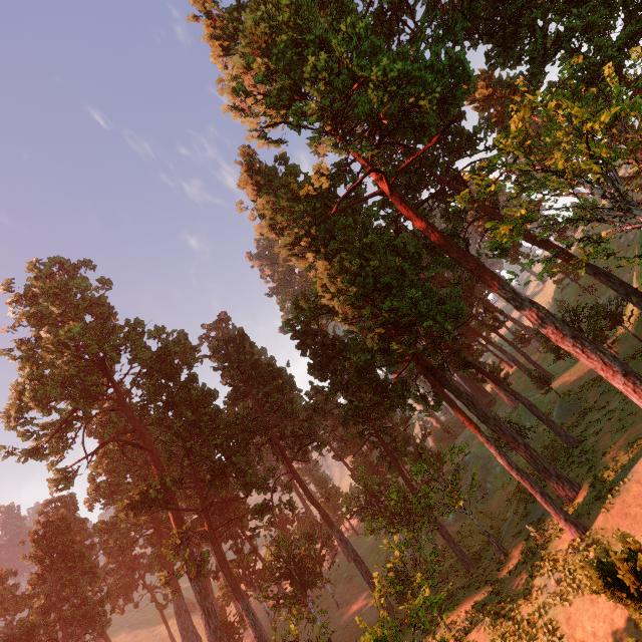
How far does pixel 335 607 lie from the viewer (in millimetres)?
33688

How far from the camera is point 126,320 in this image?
34.9 metres

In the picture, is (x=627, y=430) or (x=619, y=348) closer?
(x=627, y=430)

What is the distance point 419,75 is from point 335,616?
44.7 m

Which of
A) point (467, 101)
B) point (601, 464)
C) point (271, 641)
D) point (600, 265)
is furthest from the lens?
point (600, 265)

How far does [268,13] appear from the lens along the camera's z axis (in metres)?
19.5

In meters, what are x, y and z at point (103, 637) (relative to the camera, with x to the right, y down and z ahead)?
(-27.44, 39.99, 40.56)

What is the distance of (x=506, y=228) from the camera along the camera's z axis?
16.8 meters

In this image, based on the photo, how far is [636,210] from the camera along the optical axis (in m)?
15.5

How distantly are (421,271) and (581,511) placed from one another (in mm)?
15989

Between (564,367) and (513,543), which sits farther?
(564,367)

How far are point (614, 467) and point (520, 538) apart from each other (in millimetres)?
7848

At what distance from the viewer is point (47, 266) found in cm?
4250

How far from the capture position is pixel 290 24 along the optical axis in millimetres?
18891

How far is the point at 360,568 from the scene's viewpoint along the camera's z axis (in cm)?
2633

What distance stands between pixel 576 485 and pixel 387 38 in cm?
3448

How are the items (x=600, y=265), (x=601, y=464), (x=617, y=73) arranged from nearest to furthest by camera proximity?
(x=601, y=464)
(x=617, y=73)
(x=600, y=265)

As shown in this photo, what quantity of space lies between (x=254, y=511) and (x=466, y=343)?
37803 millimetres

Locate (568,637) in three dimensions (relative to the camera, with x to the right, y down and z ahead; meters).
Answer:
(9.27, 11.87, 12.04)

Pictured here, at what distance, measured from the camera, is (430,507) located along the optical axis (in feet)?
78.4

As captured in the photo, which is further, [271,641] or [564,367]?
[564,367]

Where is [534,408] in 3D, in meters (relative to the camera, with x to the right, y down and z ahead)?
(15.95, 6.57, 24.02)

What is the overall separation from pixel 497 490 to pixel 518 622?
66.5 feet
